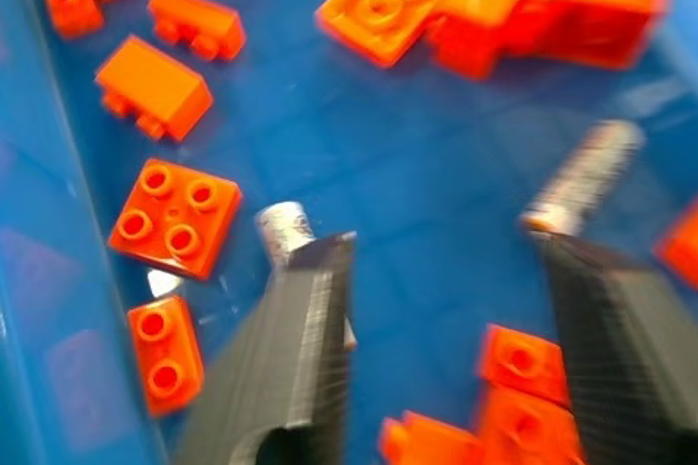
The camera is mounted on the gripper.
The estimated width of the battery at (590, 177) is 0.6 in.
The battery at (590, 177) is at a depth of 6.8 in.
